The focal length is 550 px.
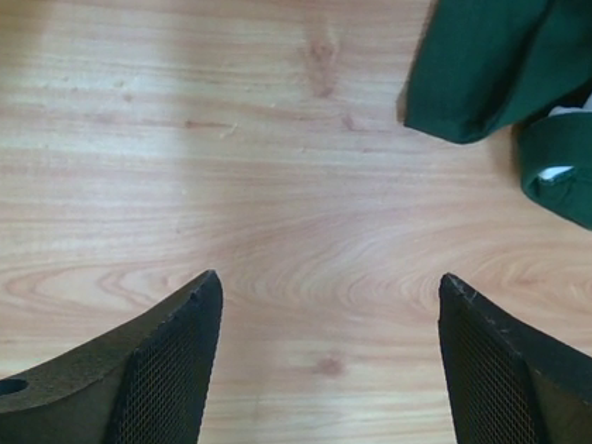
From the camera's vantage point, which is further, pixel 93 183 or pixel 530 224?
pixel 530 224

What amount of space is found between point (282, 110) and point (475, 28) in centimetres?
10.2

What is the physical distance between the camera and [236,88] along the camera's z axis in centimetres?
25.8

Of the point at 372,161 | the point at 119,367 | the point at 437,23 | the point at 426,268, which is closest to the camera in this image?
the point at 119,367

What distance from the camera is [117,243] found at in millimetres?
274

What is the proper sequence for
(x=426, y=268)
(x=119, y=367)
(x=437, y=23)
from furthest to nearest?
1. (x=426, y=268)
2. (x=437, y=23)
3. (x=119, y=367)

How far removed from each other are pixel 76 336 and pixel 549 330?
10.81 inches

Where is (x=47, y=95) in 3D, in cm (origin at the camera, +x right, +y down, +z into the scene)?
(-10.9, -5.6, 24.7)

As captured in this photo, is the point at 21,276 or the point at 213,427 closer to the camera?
the point at 21,276

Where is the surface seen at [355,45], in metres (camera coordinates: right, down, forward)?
(0.029, -0.084, 0.259)

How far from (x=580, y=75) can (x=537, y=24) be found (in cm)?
3.3

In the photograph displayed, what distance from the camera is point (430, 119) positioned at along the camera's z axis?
0.889 ft

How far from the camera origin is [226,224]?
11.01 inches

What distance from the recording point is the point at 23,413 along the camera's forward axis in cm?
6.0

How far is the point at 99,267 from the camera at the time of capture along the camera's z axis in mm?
277

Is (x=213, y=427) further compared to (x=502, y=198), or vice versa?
(x=213, y=427)

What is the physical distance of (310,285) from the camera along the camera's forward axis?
0.298m

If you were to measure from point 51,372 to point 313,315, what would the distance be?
22.6 cm

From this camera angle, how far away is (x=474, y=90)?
27.0 centimetres

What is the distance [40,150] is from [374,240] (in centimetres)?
16.8

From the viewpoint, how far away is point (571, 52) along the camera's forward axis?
0.842 feet

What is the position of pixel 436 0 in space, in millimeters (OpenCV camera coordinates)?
(67, -106, 257)

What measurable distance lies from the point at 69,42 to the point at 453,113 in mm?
180
